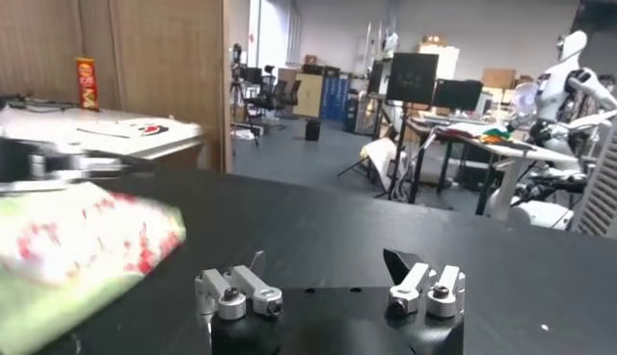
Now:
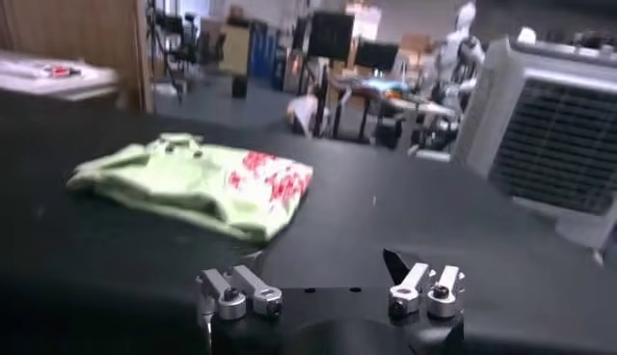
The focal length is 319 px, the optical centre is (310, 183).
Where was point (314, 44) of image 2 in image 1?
[394, 87]
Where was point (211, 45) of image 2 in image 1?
[287, 92]
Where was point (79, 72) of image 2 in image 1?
[167, 130]
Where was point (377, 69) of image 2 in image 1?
[459, 110]
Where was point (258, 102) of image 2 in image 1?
[331, 145]
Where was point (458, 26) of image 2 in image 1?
[563, 58]
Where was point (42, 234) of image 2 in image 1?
out of view
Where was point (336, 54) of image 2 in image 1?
[419, 96]
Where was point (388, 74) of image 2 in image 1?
[471, 114]
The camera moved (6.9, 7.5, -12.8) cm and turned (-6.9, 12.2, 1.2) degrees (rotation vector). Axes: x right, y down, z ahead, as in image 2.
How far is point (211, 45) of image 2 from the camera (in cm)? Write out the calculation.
In image 1: (287, 92)
Lens distortion: small
Corrected for the turn = (287, 92) rotated by (6.9, -12.2, -1.2) degrees = (211, 45)
Parallax in x = 211 - 211 = 0 px, too small to triangulate
Estimated depth ~ 677.1 cm
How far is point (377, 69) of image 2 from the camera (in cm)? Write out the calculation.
In image 1: (459, 110)
Lens distortion: small
Corrected for the turn = (459, 110) rotated by (6.9, -12.2, -1.2) degrees = (384, 73)
Parallax in x = 384 - 377 = 7 px, too small to triangulate
Estimated depth ~ 397.5 cm
